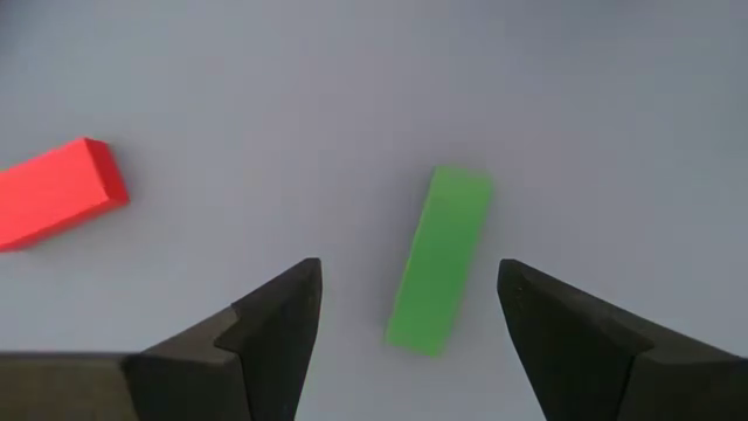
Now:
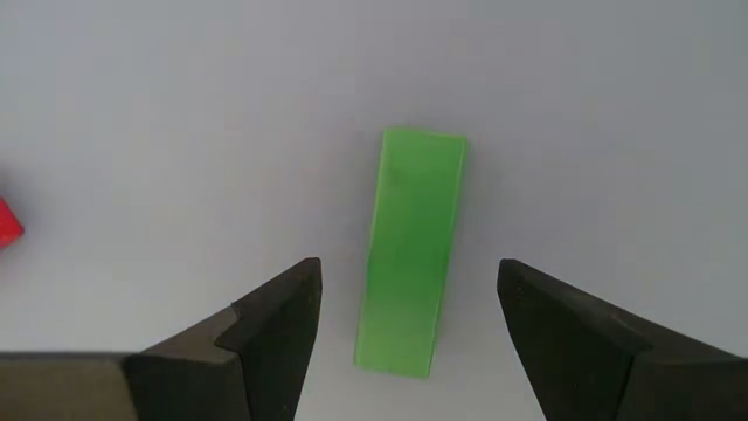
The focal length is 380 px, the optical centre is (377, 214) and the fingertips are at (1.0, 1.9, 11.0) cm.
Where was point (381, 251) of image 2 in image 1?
[420, 250]
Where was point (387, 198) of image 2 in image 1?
[429, 214]
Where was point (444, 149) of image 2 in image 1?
[475, 186]
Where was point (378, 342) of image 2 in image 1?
[407, 320]
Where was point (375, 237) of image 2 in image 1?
[417, 240]
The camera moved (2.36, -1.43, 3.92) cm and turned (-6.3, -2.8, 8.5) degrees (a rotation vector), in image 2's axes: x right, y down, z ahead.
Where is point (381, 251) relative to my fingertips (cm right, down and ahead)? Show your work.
In image 1: (420, 250)
Lens distortion: small
With the camera's turn undone = (420, 250) rotated by (6.3, 2.8, -8.5) degrees = (440, 200)
Disparity in x = 440 − 381 = 59 px
Pixels from centre = 440 − 377 = 63 px
Depth = (focal length × move right − pixels from centre × move ahead) / disparity = (380 × 2.36 − 63 × 3.92) / 59 = (896.8 − 246.96) / 59 = 649.84 / 59 = 11.0 cm
Right of the camera = (x − centre x) × depth / focal length = (381 − 377) × 11.0 / 380 = 0.1 cm
Down from the camera = (y − centre y) × depth / focal length = (251 − 214) × 11.0 / 380 = 1.1 cm
From the fingertips = (right, down, depth) − fingertips = (0.1, 1.1, 11.0) − (1.0, 1.9, 11.0) = (-0.9, -0.8, 0.0) cm
Is that point where the fingertips would close? yes
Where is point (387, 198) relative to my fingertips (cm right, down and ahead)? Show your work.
In image 1: (429, 214)
Lens distortion: small
With the camera's turn undone = (429, 214) rotated by (6.3, 2.8, -8.5) degrees = (445, 163)
Disparity in x = 445 − 387 = 58 px
Pixels from centre = 445 − 377 = 68 px
Depth = (focal length × move right − pixels from centre × move ahead) / disparity = (380 × 2.36 − 68 × 3.92) / 58 = (896.8 − 266.56) / 58 = 630.24 / 58 = 10.9 cm
Right of the camera = (x − centre x) × depth / focal length = (387 − 377) × 10.9 / 380 = 0.3 cm
Down from the camera = (y − centre y) × depth / focal length = (198 − 214) × 10.9 / 380 = -0.5 cm
From the fingertips = (right, down, depth) − fingertips = (0.3, -0.5, 10.9) − (1.0, 1.9, 11.0) = (-0.7, -2.4, -0.1) cm
Is that point where the fingertips would close? no
